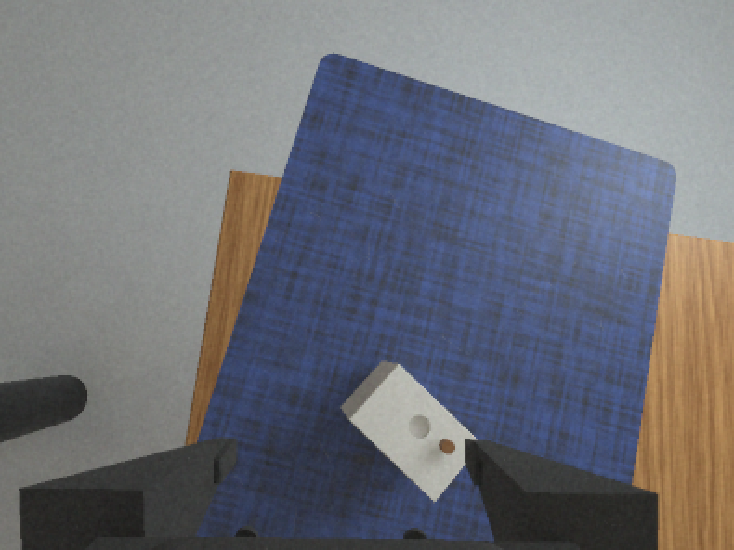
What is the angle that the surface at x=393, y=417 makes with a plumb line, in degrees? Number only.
90

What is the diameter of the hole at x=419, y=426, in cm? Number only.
1.4

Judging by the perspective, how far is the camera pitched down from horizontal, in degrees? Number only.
79

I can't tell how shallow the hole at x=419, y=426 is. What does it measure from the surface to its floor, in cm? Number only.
0.4

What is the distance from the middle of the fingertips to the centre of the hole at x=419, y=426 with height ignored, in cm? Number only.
6.0

